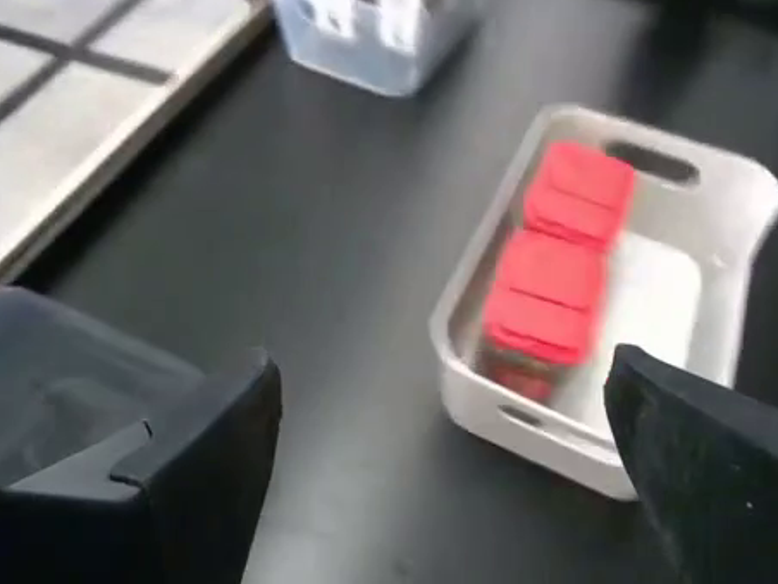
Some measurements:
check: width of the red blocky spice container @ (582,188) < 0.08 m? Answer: yes
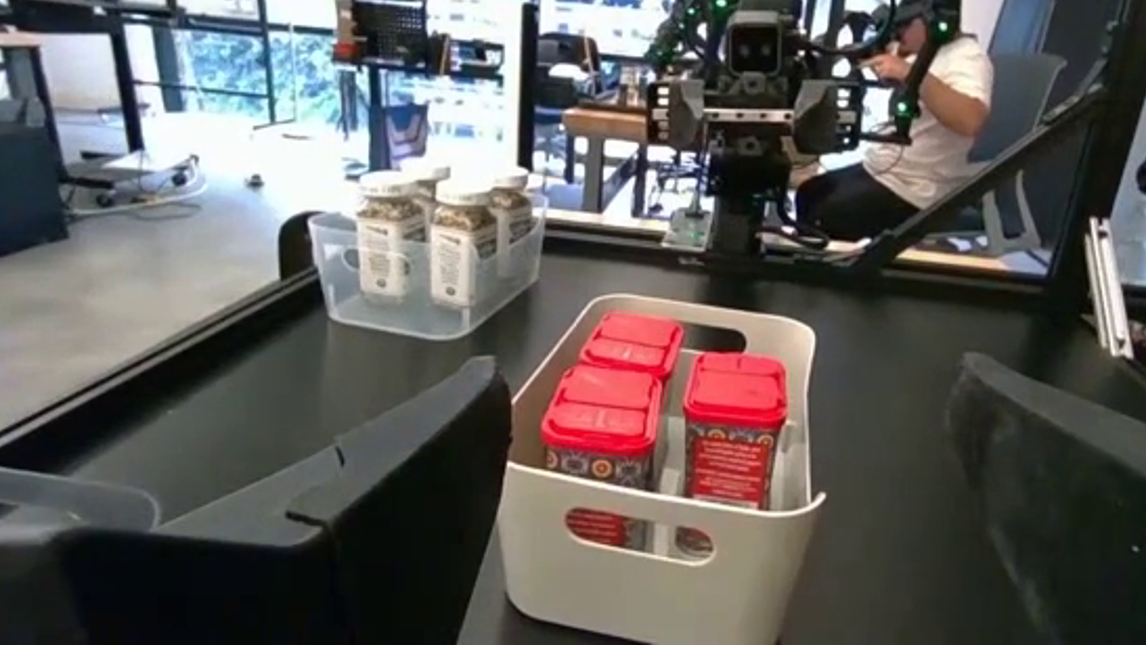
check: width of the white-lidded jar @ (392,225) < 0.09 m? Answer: yes
